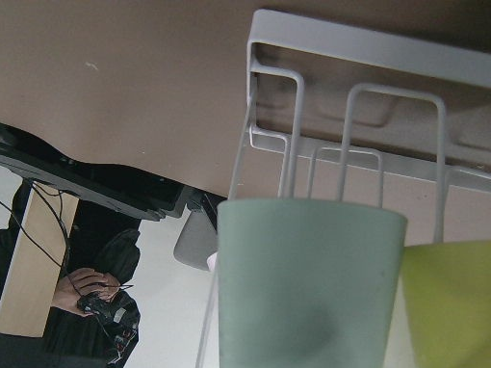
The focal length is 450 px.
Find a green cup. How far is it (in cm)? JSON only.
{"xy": [310, 267], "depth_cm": 14.4}
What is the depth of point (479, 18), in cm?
16.5
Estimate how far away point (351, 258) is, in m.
0.145
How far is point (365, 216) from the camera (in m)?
0.146
